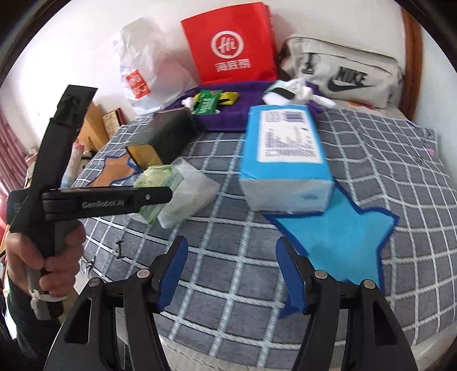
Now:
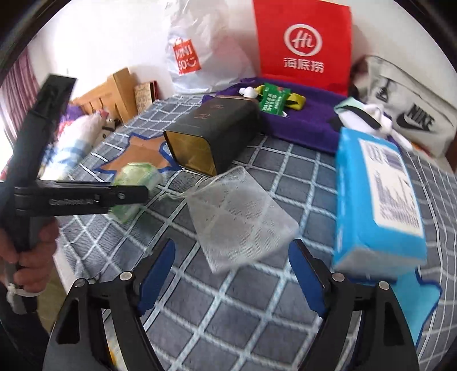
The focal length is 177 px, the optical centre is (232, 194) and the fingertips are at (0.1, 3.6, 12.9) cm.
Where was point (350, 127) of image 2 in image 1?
[270, 105]
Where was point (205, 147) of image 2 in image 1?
[153, 151]
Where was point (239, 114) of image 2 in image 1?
[173, 122]
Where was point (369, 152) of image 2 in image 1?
[267, 117]
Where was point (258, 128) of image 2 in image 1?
[195, 128]
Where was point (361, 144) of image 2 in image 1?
[262, 114]
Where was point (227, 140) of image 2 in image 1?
[165, 142]
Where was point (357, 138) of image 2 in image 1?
[260, 111]
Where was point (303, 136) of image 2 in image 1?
[229, 124]
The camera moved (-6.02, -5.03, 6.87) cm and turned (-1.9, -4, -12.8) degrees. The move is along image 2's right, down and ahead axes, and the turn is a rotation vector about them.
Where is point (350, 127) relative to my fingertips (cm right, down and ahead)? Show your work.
In image 1: (270, 105)
Lens distortion: too large to triangulate
Depth ≈ 22.3 cm
Right of the camera ≈ 19.2 cm
Down from the camera ≈ -10.8 cm
Offset = (right, down, depth) - fingertips = (19.2, -10.8, 22.3) - (0.1, 3.6, 12.9) = (19.1, -14.4, 9.4) cm
Would the fingertips close on that exact spot? no
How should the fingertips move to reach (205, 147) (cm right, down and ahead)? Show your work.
In image 1: (153, 151)
Lens distortion: too large to triangulate
Depth ≈ 18.4 cm
Right of the camera ≈ -2.9 cm
Down from the camera ≈ -5.1 cm
Offset = (right, down, depth) - fingertips = (-2.9, -5.1, 18.4) - (0.1, 3.6, 12.9) = (-3.0, -8.7, 5.5) cm
Would the fingertips close on that exact spot? no
